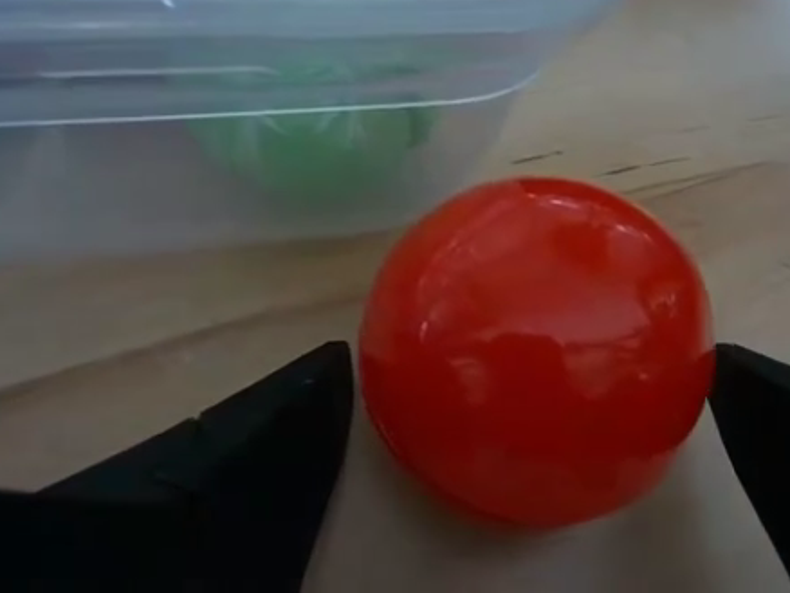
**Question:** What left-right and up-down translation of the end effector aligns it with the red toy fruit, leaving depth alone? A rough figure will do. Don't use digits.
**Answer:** left by zero centimetres, up by two centimetres

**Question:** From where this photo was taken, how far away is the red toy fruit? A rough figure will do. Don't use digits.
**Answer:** eight centimetres

